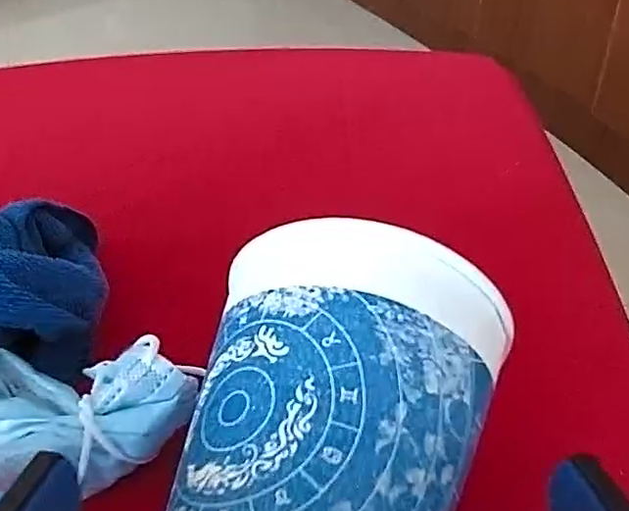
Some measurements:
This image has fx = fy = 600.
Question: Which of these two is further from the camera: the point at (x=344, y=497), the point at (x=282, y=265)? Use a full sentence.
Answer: Between the point at (x=344, y=497) and the point at (x=282, y=265), the object deeper in the scene is the point at (x=282, y=265).

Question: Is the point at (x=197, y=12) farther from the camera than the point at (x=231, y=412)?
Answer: yes

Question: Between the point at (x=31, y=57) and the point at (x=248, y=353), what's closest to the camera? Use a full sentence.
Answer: Measured from the camera, the closer of the point at (x=31, y=57) and the point at (x=248, y=353) is the point at (x=248, y=353).

